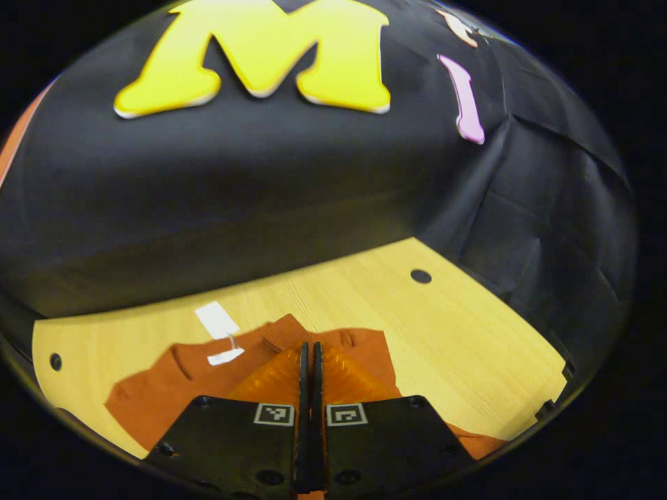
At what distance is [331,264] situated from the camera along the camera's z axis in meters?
0.484

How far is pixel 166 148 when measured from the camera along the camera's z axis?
0.194 meters

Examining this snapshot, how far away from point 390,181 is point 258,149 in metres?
0.284

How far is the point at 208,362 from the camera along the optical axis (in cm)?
22.6

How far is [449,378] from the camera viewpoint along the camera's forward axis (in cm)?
25.4

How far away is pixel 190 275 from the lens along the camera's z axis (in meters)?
0.324

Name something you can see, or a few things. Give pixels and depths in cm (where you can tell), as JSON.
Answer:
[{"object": "ribbed sleeve cuff", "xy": [285, 333]}, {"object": "wooden table", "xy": [450, 347], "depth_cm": 30.9}, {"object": "rust-orange garment", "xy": [179, 385], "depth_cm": 17.7}, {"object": "white tag", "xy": [216, 320], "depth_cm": 30.4}]

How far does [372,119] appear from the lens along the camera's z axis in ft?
1.068

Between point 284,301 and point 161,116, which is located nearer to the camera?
point 161,116

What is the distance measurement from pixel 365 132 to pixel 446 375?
1.555ft

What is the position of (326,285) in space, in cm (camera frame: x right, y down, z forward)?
(-1.2, 7.8, 42.1)

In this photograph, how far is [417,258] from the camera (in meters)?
0.547

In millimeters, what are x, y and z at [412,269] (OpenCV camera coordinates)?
(187, 52, 502)

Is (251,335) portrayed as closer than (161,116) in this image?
No

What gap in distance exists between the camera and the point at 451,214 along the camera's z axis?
0.673 meters

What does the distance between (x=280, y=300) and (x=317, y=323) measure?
0.275 ft

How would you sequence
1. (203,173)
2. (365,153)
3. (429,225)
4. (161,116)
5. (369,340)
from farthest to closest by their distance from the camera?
1. (429,225)
2. (365,153)
3. (369,340)
4. (203,173)
5. (161,116)

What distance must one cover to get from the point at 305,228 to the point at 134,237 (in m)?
0.297
